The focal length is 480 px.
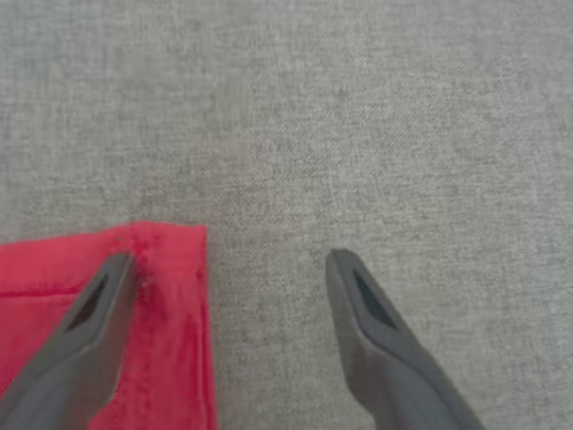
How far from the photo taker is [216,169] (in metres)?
0.12

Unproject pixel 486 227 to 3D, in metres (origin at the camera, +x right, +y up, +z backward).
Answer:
(0.053, -0.003, -0.132)

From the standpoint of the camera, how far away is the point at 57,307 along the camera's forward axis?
0.338ft

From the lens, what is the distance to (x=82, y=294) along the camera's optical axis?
90 mm

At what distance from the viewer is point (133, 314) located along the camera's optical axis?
105 mm

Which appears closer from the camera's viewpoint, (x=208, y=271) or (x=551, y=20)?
(x=208, y=271)

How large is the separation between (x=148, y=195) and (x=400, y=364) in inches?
2.71

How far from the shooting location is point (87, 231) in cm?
10.7

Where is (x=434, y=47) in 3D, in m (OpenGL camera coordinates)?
(0.042, 0.048, -0.146)

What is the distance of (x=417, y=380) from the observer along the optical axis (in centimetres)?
7.4

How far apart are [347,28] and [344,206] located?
0.05 meters

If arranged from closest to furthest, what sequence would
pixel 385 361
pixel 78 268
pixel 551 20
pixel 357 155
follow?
1. pixel 385 361
2. pixel 78 268
3. pixel 357 155
4. pixel 551 20

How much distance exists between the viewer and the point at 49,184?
10.8 centimetres

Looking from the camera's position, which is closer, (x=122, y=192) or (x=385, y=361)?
(x=385, y=361)

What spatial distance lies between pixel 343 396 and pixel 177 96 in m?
0.08

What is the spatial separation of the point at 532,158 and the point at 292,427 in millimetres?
100

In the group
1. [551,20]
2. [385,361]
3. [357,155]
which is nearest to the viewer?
[385,361]

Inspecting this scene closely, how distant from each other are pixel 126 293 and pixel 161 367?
21mm

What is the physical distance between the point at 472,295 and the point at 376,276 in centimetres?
2.6

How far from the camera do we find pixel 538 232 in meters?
0.14

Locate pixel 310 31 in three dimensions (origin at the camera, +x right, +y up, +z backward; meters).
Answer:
(0.006, 0.051, -0.138)

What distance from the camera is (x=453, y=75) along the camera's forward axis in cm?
14.5
